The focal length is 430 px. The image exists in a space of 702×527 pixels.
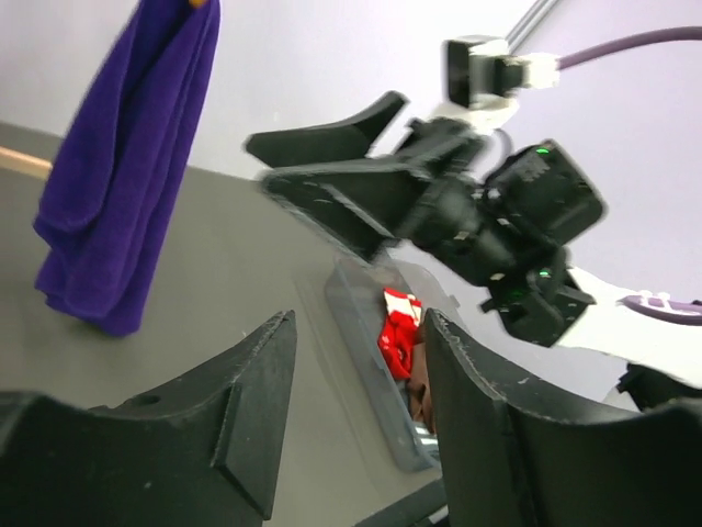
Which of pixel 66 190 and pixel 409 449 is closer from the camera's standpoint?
pixel 66 190

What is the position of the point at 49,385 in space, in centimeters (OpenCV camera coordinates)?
(-32.3, 12.8, 44.6)

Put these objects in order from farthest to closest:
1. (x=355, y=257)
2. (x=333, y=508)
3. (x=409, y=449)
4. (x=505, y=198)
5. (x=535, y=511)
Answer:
(x=409, y=449) > (x=333, y=508) > (x=505, y=198) > (x=355, y=257) > (x=535, y=511)

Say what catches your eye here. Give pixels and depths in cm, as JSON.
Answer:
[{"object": "socks", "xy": [399, 333], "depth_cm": 87.5}]

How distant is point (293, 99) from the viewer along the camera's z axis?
2.757 ft

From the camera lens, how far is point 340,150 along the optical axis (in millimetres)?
319

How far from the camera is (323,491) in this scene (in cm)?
55.8

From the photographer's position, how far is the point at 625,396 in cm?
48.9

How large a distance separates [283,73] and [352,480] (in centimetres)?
69.3

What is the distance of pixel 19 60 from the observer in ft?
1.941

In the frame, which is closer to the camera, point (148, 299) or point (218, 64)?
point (148, 299)

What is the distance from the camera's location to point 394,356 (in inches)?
31.60

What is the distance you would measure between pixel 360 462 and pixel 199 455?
0.622 meters

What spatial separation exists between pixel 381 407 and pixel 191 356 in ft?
1.068

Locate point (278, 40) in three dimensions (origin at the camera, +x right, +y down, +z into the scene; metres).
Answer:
(-0.135, -0.385, 0.732)

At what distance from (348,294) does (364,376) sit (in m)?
0.153

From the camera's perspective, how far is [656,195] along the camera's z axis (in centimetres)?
77.1

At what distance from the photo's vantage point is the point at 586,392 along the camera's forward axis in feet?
2.738
